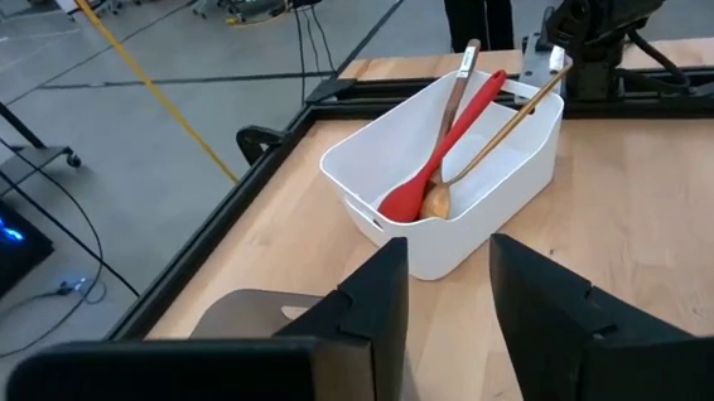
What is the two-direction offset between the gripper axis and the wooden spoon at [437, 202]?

Move 15 mm right and 86 mm down.

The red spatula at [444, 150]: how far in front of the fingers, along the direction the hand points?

About 263 mm.

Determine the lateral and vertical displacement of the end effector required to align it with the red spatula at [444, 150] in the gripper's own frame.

It's 23 mm right and 48 mm down in the gripper's frame.

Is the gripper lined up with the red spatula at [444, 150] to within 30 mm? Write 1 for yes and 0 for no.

0

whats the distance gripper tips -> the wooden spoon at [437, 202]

Estimated at 248 mm.

